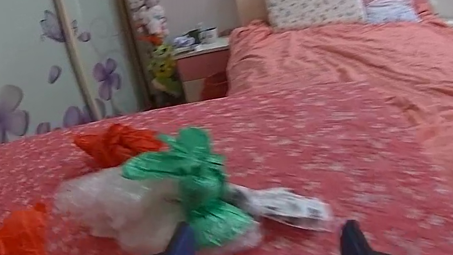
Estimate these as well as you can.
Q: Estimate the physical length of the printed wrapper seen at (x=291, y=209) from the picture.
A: 83 mm or so.
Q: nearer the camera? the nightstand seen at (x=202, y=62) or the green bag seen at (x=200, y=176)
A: That would be the green bag.
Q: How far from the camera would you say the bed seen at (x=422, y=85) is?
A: Estimated at 1054 mm.
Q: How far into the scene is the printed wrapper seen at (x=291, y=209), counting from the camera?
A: Somewhere near 247 mm.
